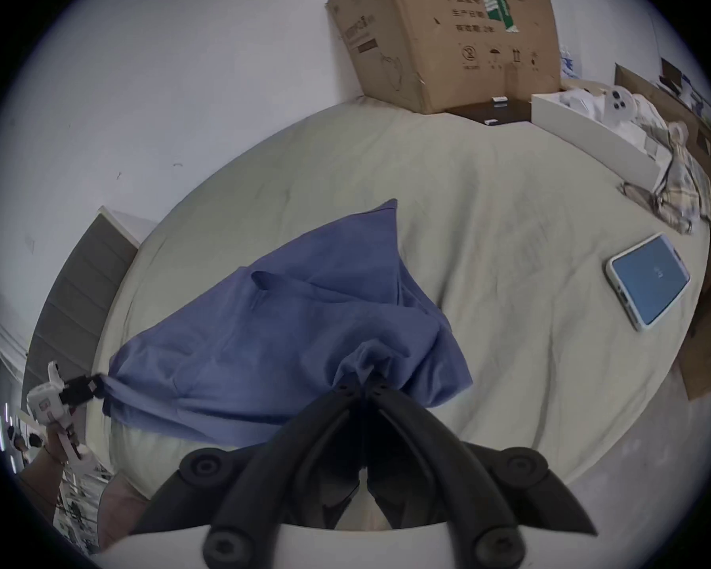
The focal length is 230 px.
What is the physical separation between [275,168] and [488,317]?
0.531 m

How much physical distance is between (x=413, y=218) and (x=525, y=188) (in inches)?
5.64

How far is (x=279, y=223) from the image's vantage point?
0.305 meters

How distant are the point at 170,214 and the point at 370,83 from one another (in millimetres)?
1091

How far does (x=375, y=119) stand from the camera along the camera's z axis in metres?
0.465

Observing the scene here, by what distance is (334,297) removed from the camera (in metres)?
0.179

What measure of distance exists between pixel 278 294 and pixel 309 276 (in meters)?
0.035

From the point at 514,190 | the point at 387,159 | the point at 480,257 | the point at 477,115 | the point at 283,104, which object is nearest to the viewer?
the point at 480,257

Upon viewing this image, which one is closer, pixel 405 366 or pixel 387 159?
pixel 405 366

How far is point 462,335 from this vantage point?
0.470 ft

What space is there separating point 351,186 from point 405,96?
410 mm

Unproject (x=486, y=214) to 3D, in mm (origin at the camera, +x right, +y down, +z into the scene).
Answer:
(131, -70, 193)

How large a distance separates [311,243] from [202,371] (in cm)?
16.7

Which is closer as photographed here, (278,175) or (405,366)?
(405,366)

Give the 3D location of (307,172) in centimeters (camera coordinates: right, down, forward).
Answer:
(-8.9, -20.5, 37.7)

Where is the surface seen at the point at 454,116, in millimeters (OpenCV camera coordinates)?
(210, -358, 360)

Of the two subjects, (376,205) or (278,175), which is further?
(278,175)

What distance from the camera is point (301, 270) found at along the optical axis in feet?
0.650

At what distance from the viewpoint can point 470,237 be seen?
0.185 meters

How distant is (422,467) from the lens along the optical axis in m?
0.048

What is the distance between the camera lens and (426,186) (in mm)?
245

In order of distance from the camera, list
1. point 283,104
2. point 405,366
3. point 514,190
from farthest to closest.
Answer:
point 283,104 → point 514,190 → point 405,366

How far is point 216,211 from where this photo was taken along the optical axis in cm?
46.3
